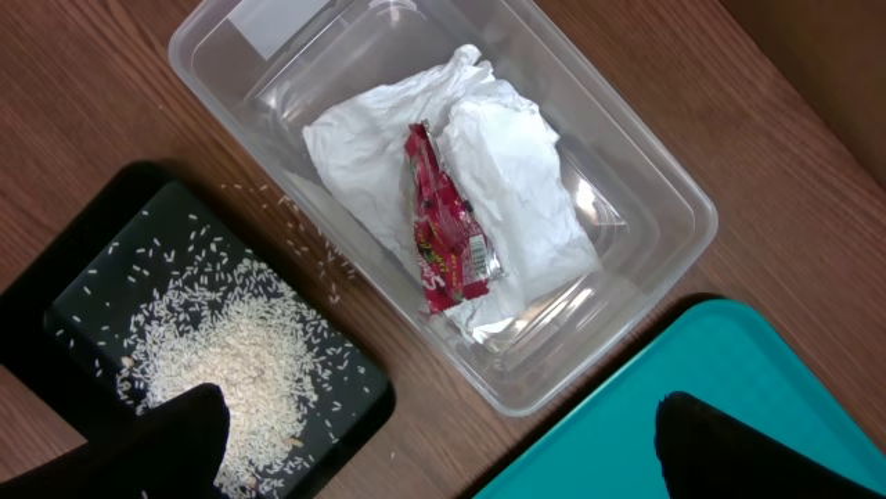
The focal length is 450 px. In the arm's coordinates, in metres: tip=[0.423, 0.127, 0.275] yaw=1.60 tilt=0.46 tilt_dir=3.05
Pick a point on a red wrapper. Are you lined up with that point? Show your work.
Red wrapper: pixel (457, 254)
Where the gripper would land: (425, 299)
Gap right in the image: about 0.023 m
Gap up in the image: about 0.031 m
Image right, in the arm's axes = (cos(yaw), sin(yaw)) = (cos(1.60), sin(1.60)) = (-0.029, 1.000)
Image up, in the arm's axes = (-sin(yaw), cos(yaw)) = (-1.000, -0.029)
Move = gap right * image right + gap up * image up = 0.023 * (-0.029, 1.000) + 0.031 * (-1.000, -0.029) = (-0.032, 0.022) m
Goal = tip + move = (0.423, 0.127) + (-0.032, 0.022) = (0.391, 0.149) m
Distance to move = sqrt((-0.032)^2 + 0.022^2) = 0.039 m
Lined up (within 0.02 m)? 0.039 >= 0.02, so no
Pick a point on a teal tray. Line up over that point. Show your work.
Teal tray: pixel (721, 358)
Where the gripper would land: (425, 299)
Gap right in the image: about 0.255 m
Gap up in the image: about -0.055 m
Image right, in the arm's axes = (cos(yaw), sin(yaw)) = (cos(1.60), sin(1.60)) = (-0.029, 1.000)
Image up, in the arm's axes = (-sin(yaw), cos(yaw)) = (-1.000, -0.029)
Move = gap right * image right + gap up * image up = 0.255 * (-0.029, 1.000) + (-0.055) * (-1.000, -0.029) = (0.048, 0.257) m
Goal = tip + move = (0.423, 0.127) + (0.048, 0.257) = (0.471, 0.384) m
Distance to move = sqrt(0.048^2 + 0.257^2) = 0.261 m
Already lined up (within 0.02 m)? 0.261 >= 0.02, so no
